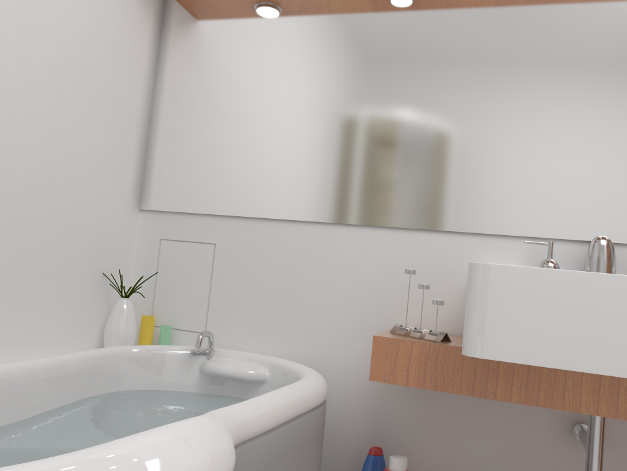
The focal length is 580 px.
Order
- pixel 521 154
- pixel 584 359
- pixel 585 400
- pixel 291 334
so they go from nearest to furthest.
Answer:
pixel 584 359
pixel 585 400
pixel 521 154
pixel 291 334

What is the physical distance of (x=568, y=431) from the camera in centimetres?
174

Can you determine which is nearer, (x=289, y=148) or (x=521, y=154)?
(x=521, y=154)

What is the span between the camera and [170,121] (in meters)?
2.25

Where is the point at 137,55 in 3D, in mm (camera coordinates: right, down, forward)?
(-664, -676, 2171)

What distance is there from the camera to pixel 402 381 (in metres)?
1.55

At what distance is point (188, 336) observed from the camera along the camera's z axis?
2.15 metres

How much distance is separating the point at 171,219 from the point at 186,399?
719mm

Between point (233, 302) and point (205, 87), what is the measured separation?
0.83 meters

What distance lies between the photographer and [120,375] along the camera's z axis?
1.81m

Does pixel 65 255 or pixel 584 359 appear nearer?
pixel 584 359

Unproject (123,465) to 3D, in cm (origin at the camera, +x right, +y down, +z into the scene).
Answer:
(-19, 24, 59)

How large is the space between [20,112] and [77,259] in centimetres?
52

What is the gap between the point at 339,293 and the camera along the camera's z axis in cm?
200

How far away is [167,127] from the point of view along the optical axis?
225cm

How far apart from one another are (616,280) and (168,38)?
1833mm

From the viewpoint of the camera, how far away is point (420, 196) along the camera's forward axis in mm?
1935

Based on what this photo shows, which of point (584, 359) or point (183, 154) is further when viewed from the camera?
point (183, 154)

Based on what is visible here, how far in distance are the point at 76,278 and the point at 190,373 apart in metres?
0.50

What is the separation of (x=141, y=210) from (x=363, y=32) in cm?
107

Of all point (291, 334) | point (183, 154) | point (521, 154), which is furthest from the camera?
point (183, 154)

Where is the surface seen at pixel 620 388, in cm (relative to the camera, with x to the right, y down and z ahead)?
(74, 37, 140)

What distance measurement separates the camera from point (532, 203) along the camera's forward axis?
1.83 m
